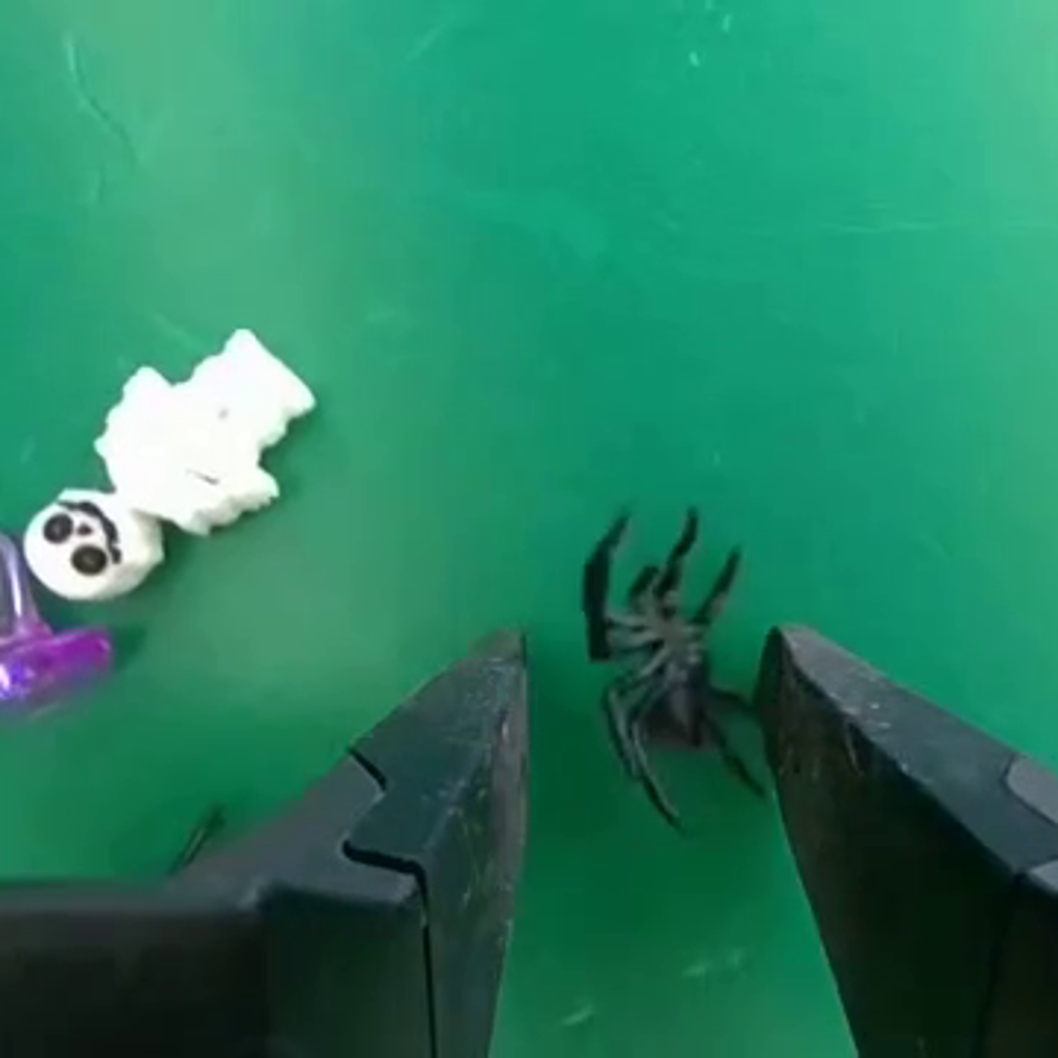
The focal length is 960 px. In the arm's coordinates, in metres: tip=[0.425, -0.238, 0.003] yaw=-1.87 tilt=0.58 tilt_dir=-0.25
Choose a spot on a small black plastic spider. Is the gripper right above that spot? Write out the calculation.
Small black plastic spider: pixel (665, 662)
Where the gripper would land: (670, 686)
Offset right in the image: about -0.001 m
Offset up in the image: about 0.002 m
Image right, in the arm's axes = (cos(yaw), sin(yaw)) = (cos(-1.87), sin(-1.87)) = (-0.295, -0.956)
Image up, in the arm's axes = (-sin(yaw), cos(yaw)) = (0.956, -0.295)
Move = offset right * image right + offset up * image up = -0.001 * (-0.295, -0.956) + 0.002 * (0.956, -0.295) = (0.002, 0.000) m
Target = tip + move = (0.425, -0.238) + (0.002, 0.000) = (0.427, -0.238) m
Length of the move = sqrt(0.002^2 + 0.000^2) = 0.002 m
Lined up (within 0.02 m)? 0.002 < 0.02, so yes
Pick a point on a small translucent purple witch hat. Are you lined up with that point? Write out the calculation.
Small translucent purple witch hat: pixel (7, 645)
Where the gripper would land: (670, 686)
Offset right in the image: about -0.076 m
Offset up in the image: about 0.004 m
Image right, in the arm's axes = (cos(yaw), sin(yaw)) = (cos(-1.87), sin(-1.87)) = (-0.295, -0.956)
Image up, in the arm's axes = (-sin(yaw), cos(yaw)) = (0.956, -0.295)
Move = offset right * image right + offset up * image up = -0.076 * (-0.295, -0.956) + 0.004 * (0.956, -0.295) = (0.026, 0.071) m
Target = tip + move = (0.425, -0.238) + (0.026, 0.071) = (0.451, -0.167) m
Length of the move = sqrt(0.026^2 + 0.071^2) = 0.076 m
Lined up (within 0.02 m)? 0.076 >= 0.02, so no
